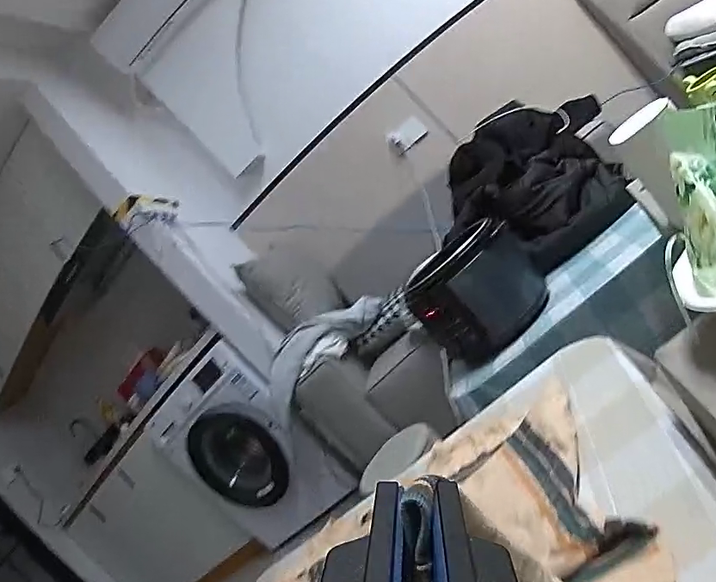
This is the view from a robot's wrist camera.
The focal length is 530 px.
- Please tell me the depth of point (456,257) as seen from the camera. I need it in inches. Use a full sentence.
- The depth of point (456,257) is 43.5 inches.
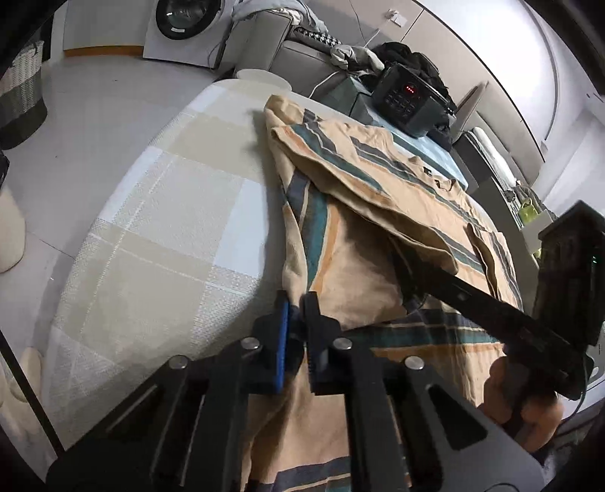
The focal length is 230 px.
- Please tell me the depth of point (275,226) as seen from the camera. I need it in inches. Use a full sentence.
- The depth of point (275,226) is 6.5 inches.
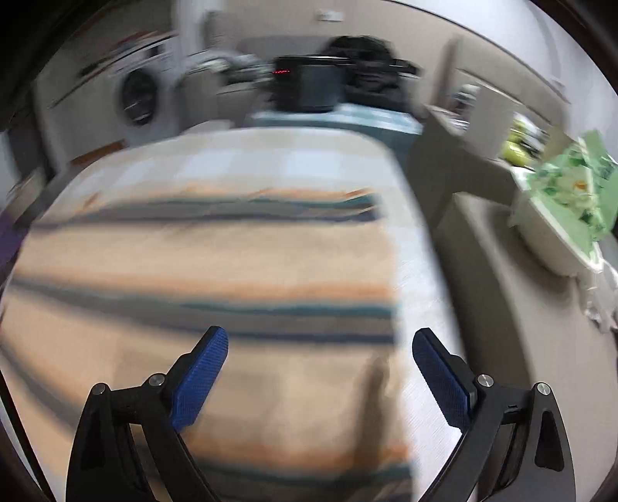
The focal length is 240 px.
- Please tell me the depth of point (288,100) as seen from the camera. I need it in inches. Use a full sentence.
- The depth of point (288,100) is 27.1 inches.
